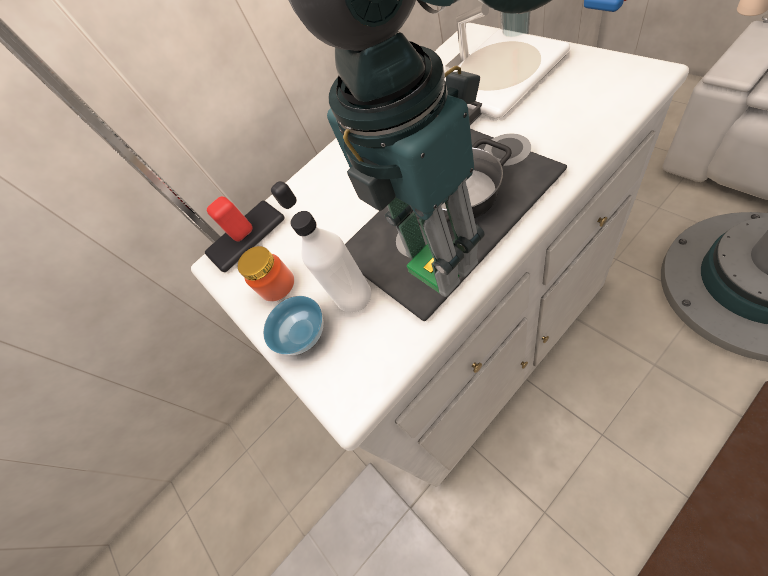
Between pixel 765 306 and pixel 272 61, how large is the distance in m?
1.571

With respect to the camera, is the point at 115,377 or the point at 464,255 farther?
the point at 115,377

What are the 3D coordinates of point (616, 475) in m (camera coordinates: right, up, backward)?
(0.697, -0.562, -1.189)

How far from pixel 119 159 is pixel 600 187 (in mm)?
1038

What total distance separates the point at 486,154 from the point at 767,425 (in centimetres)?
119.0

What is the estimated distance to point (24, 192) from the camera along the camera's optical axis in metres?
0.799

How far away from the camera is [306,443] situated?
149.9 centimetres

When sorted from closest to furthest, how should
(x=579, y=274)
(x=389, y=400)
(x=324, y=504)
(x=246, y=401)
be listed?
1. (x=389, y=400)
2. (x=579, y=274)
3. (x=324, y=504)
4. (x=246, y=401)

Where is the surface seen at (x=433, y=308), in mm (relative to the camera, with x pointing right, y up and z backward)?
(82, -34, -654)

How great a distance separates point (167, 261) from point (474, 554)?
1.229 m

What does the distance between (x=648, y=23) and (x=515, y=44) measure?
4.887 ft

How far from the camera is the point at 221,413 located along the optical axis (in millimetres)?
1565

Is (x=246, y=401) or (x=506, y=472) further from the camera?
(x=246, y=401)

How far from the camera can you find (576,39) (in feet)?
6.355

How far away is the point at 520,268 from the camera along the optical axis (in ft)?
2.406

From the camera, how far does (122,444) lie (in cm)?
130.5

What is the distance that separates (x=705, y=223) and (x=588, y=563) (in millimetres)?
1228

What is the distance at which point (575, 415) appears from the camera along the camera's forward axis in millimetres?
1299

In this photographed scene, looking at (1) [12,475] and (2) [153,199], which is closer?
(2) [153,199]

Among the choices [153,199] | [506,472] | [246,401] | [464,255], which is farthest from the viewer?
[246,401]

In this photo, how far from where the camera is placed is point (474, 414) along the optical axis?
3.482 ft

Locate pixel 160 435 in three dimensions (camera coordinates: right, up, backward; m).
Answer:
(-0.789, -0.521, -1.401)

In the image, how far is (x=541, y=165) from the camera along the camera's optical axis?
0.742 metres
